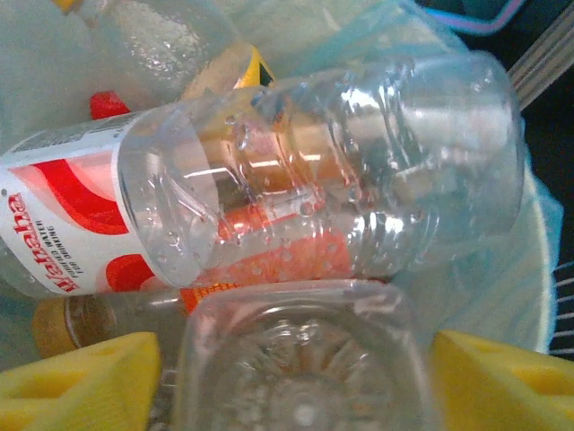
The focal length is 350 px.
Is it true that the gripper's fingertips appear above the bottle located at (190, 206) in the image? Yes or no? no
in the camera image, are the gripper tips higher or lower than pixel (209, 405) higher
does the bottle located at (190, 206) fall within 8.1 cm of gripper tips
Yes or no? yes
